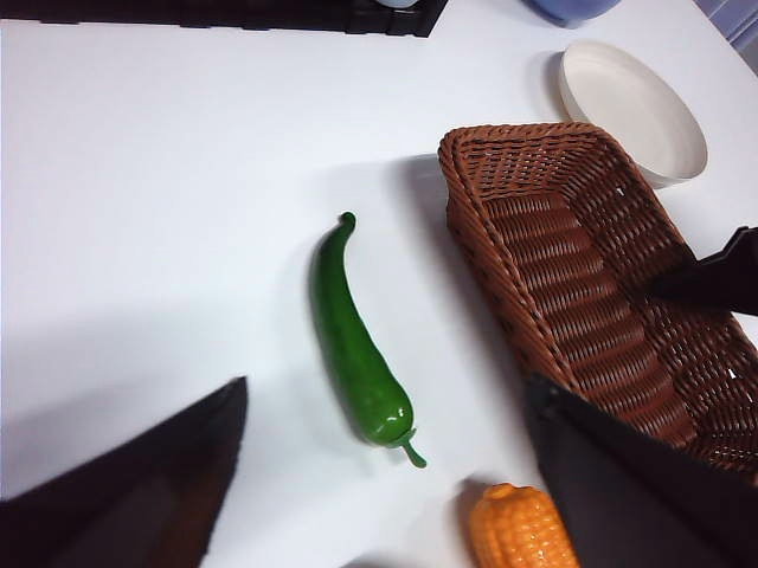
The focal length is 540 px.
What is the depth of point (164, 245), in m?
0.327
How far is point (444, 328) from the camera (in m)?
0.381
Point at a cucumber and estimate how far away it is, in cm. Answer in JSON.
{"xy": [353, 337], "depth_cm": 30.7}
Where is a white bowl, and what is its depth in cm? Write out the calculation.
Pixel: (634, 107)
Opposite edges: (560, 52), (703, 170)
Apparent size = √((703 − 560)² + (170 − 52)²) = 185 px
Physical size ≈ 19.8 cm
Depth = focal length × physical size / apparent size = 540 × 19.8 / 185 = 57.8 cm
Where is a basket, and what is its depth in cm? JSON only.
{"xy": [592, 297], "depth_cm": 42.9}
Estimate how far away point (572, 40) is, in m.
0.680
